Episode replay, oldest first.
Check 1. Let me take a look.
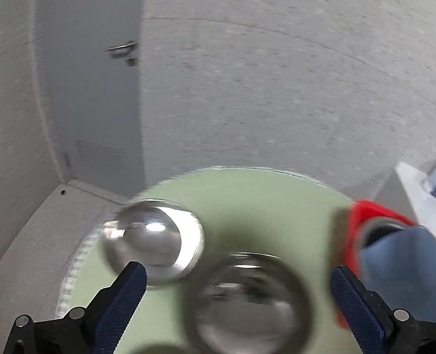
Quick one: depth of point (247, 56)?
approximately 0.568 metres
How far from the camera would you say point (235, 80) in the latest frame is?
approximately 0.627 metres
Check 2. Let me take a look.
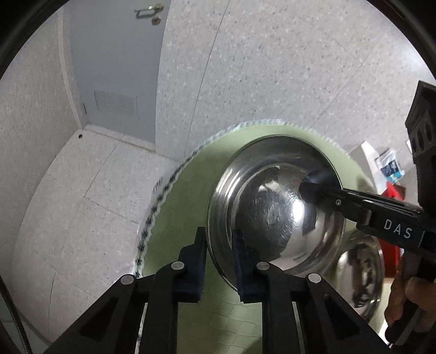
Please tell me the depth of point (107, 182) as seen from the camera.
approximately 1.012 metres
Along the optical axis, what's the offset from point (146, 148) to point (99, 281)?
approximately -0.486 metres
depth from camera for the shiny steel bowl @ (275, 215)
approximately 0.163 metres
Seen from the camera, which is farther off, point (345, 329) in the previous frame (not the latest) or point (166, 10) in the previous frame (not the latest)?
point (166, 10) in the previous frame (not the latest)
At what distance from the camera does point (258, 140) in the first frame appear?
approximately 0.734 metres
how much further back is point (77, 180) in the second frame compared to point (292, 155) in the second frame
approximately 0.772 metres
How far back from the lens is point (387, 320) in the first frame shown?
approximately 0.053 metres
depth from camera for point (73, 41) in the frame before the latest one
approximately 0.666 metres
